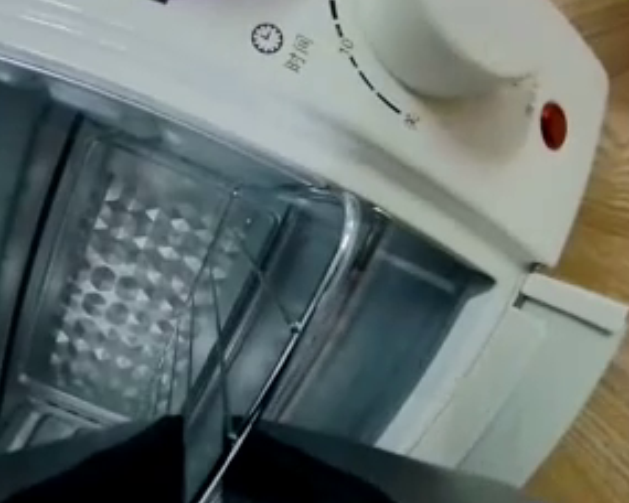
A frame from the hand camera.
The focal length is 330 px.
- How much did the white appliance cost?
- The photo doesn't show its price, so I can't tell.
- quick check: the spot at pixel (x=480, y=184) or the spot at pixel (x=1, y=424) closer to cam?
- The spot at pixel (x=480, y=184), it seems.
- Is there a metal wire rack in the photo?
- Yes, there is a metal wire rack in the photo.
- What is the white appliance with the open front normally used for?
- It is normally used for baking, toasting or heating food.
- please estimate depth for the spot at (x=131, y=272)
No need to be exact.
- Depth: 28 centimetres.
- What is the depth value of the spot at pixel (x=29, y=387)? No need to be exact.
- Roughly 26 centimetres from the viewpoint.
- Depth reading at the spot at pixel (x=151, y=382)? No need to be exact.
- It's roughly 31 centimetres from the lens.
